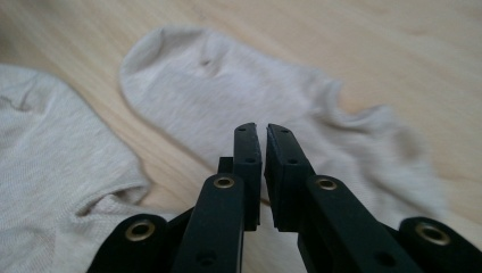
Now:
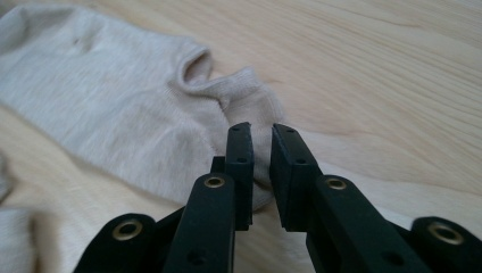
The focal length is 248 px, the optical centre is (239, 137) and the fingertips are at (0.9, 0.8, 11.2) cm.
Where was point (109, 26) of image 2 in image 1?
[235, 50]
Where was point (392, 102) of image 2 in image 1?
out of view
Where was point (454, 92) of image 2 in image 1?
out of view
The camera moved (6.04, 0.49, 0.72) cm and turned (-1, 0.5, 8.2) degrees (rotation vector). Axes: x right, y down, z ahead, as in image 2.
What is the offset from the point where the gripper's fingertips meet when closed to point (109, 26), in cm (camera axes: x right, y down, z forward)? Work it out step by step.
In image 1: (235, 50)
Lens distortion: small
Without the rotation = (235, 50) rotated by (1, -0.5, -8.2) degrees = (220, 47)
Parallax in x = 220 - 109 = 111 px
Pixels from centre = 220 - 239 = -19 px
Depth = (focal length * move right - pixels from centre * move ahead) / parallax = (248 * 6.04 - (-19) * 0.72) / 111 = (1497.92 - (-13.68)) / 111 = 1511.6 / 111 = 13.6 cm
Right of the camera = (x - centre x) * depth / focal length = (109 - 239) * 13.6 / 248 = -7.1 cm
Down from the camera = (y - centre y) * depth / focal length = (26 - 137) * 13.6 / 248 = -6.1 cm
Offset = (right, down, depth) - fingertips = (-7.1, -6.1, 13.6) - (0.9, 0.8, 11.2) = (-8.0, -6.9, 2.4) cm
Between the fingers? no
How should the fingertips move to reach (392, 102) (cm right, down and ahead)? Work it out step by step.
In image 1: out of view, so can't triangulate
Depth ≈ 13.2 cm
Right of the camera = (x - centre x) * depth / focal length = (392 - 239) * 13.2 / 248 = 8.1 cm
Down from the camera = (y - centre y) * depth / focal length = (102 - 137) * 13.2 / 248 = -1.9 cm
Offset = (right, down, depth) - fingertips = (8.1, -1.9, 13.2) - (0.9, 0.8, 11.2) = (7.2, -2.7, 2.0) cm
Between the fingers? no
